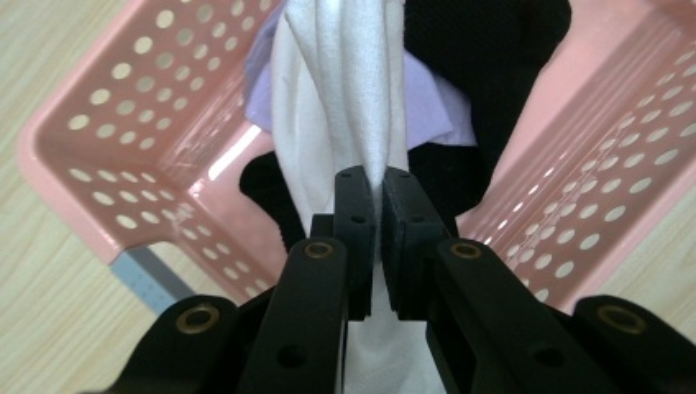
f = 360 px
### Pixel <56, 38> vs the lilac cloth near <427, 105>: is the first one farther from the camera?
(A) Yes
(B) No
(A) Yes

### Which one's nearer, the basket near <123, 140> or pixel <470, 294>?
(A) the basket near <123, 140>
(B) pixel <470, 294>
(B) pixel <470, 294>

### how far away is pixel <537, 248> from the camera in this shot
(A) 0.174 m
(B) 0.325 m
(A) 0.174 m

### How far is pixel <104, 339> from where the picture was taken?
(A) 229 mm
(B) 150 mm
(A) 229 mm

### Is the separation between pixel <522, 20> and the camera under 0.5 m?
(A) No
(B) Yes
(B) Yes

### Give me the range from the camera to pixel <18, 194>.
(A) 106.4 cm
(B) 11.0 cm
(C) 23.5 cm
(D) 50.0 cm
(C) 23.5 cm

